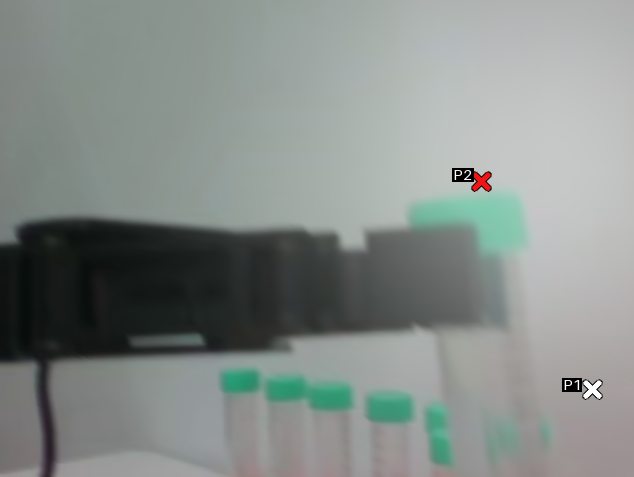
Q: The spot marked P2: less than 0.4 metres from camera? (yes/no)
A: no
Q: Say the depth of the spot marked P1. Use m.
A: The depth is 0.560 metres.
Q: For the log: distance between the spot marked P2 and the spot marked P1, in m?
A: Somewhere around 0.124 metres.
